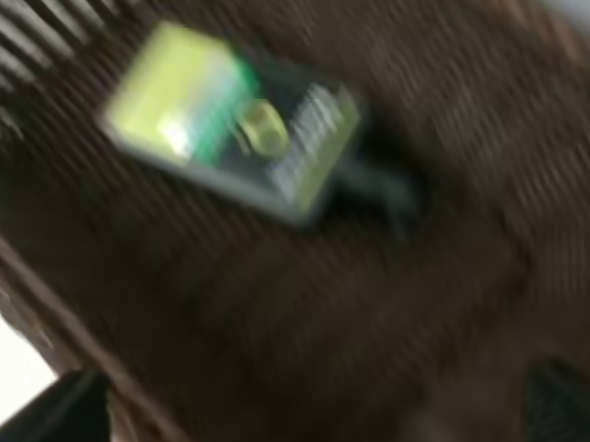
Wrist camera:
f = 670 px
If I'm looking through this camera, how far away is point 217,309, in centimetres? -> 32 cm
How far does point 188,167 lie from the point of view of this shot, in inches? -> 12 in
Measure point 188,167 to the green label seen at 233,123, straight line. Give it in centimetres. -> 3 cm
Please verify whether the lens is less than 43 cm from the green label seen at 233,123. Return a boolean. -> True
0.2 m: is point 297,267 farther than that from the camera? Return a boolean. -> True
